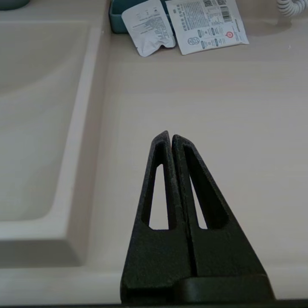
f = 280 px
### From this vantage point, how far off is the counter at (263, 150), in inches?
12.8 in

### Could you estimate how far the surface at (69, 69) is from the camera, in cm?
42.1 cm

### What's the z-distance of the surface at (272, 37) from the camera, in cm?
47.6 cm

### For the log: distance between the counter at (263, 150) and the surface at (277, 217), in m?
0.087 m

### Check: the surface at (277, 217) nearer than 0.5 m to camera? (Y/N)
Y

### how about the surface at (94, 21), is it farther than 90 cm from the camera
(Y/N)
N

